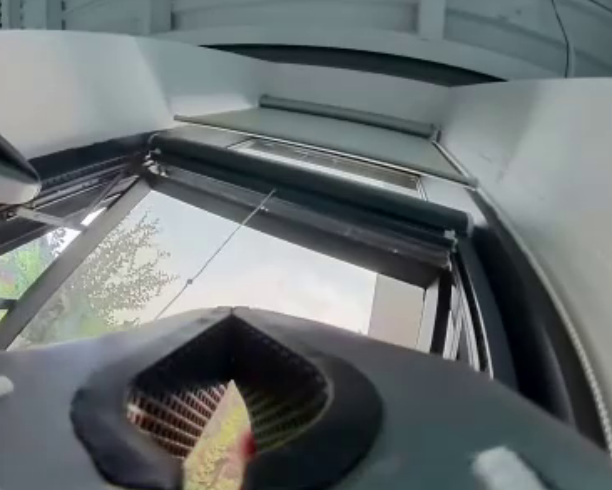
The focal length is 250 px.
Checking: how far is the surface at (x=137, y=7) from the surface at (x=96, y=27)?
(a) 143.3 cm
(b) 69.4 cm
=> b
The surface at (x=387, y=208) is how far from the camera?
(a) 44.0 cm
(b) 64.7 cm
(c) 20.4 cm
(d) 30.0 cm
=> a
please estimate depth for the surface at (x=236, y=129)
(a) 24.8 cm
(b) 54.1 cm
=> b
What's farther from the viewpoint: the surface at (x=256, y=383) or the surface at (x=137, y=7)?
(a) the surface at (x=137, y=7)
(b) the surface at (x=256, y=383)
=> a
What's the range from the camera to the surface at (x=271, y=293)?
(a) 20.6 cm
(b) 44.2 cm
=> b
